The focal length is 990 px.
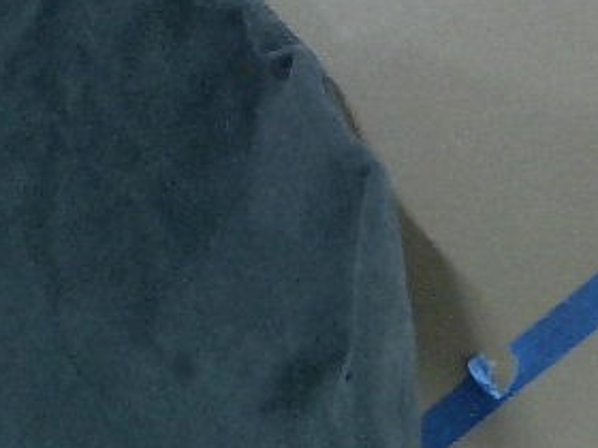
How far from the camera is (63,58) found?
268 millimetres

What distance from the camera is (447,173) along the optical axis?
24.5 cm

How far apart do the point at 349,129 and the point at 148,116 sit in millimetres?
54

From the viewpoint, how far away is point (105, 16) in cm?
26.3

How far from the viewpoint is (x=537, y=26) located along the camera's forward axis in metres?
0.238

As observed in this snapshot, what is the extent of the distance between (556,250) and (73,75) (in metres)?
0.135

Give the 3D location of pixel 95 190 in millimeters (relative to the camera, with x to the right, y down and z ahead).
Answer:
(-55, -9, 267)

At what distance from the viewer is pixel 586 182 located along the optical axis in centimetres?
23.7

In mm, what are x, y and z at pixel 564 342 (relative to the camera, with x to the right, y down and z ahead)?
(63, 28, 239)

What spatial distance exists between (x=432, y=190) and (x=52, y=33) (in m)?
0.113

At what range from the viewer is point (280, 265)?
253mm

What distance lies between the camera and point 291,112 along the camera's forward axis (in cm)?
24.7

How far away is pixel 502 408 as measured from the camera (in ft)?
0.801

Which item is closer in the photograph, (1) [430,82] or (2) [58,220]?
(1) [430,82]

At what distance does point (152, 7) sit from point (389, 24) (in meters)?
0.063

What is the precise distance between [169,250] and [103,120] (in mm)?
40

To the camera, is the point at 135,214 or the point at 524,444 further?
the point at 135,214

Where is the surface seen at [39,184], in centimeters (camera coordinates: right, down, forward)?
(-7.1, -1.1, 27.1)

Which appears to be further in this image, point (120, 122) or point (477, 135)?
point (120, 122)

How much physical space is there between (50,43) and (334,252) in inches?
3.88

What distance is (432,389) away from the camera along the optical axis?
24.8 cm
